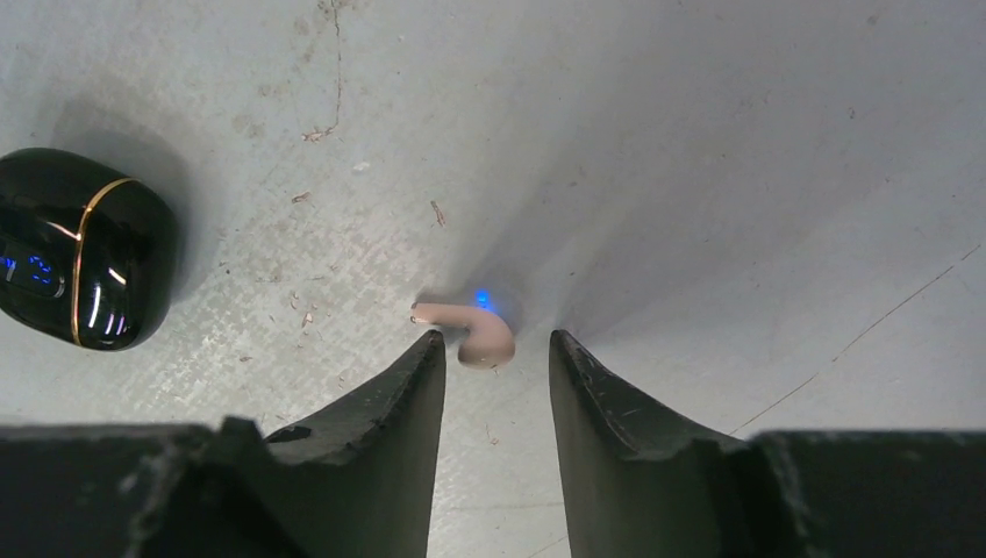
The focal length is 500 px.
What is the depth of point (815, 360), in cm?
14.9
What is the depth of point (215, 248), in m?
0.14
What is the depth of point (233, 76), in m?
0.12
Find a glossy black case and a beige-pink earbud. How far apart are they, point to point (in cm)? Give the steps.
Glossy black case: at (87, 223), depth ~ 11.8 cm
Beige-pink earbud: at (487, 348), depth ~ 15.4 cm
Offset across the image ~ 10.0 cm
Depth offset = 15.4 - 11.8 = 3.6 cm
Straight-line distance = sqrt(offset across the image**2 + depth offset**2) = sqrt(10.0**2 + 3.6**2) = 10.6 cm
